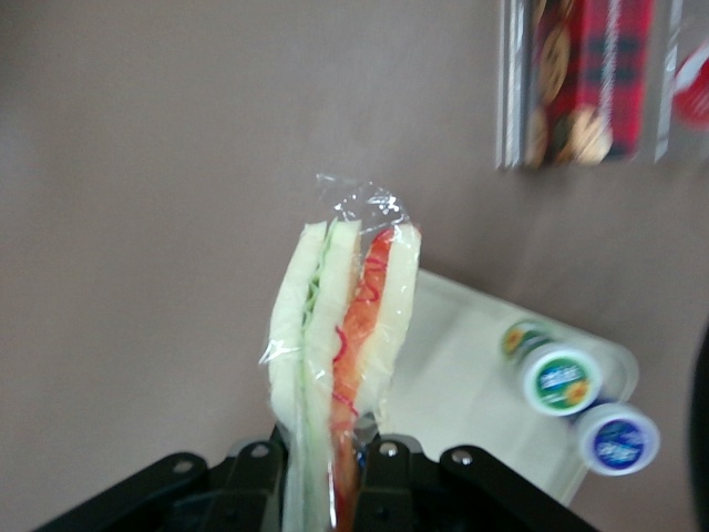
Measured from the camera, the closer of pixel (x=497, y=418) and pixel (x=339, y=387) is pixel (x=339, y=387).
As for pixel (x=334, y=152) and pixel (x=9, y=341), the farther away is pixel (x=9, y=341).
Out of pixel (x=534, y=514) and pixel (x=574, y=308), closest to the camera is pixel (x=534, y=514).
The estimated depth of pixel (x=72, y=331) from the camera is 0.430 meters.
